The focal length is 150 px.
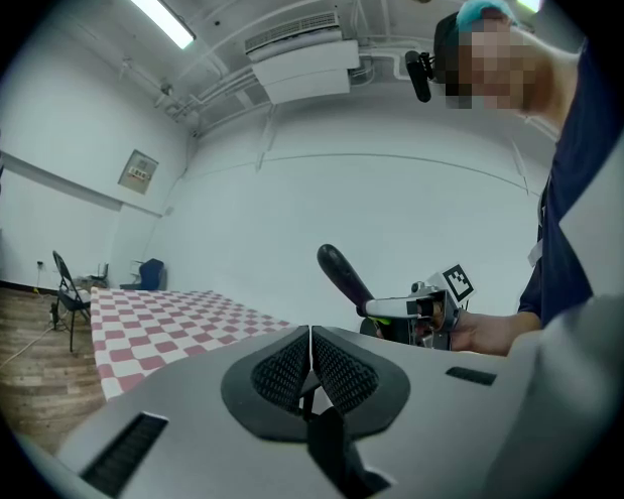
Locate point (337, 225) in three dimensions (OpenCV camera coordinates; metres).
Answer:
(0.177, -0.171, 1.053)

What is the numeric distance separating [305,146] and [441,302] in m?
1.553

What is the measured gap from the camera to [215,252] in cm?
137.6

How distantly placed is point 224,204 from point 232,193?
0.484ft

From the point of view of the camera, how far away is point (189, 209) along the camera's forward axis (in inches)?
67.09

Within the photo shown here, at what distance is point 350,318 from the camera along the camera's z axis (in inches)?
36.24

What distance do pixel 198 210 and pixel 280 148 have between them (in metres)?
1.260

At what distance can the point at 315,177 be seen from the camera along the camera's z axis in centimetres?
117.5

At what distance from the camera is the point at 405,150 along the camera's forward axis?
98.6cm

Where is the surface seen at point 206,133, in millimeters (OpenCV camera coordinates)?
(-1864, -2055, 1966)

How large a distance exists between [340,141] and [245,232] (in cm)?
117.8

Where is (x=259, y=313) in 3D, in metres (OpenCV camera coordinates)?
(-0.399, 0.486, 1.076)

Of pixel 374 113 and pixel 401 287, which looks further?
pixel 374 113

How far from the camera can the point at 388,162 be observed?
1.018m

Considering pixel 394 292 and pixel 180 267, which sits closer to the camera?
pixel 394 292

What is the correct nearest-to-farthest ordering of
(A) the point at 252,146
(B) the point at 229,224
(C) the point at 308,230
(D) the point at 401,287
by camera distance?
(D) the point at 401,287 < (C) the point at 308,230 < (B) the point at 229,224 < (A) the point at 252,146

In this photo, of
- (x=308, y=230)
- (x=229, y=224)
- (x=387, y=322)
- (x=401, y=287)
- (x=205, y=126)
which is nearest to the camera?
(x=387, y=322)

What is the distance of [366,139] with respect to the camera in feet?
3.635

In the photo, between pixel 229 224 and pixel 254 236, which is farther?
pixel 229 224

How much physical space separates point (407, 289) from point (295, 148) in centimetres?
152.2

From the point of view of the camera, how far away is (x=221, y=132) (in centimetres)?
186.5

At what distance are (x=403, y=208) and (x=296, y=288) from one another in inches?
36.87

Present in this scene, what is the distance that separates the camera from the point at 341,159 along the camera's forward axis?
3.729 ft
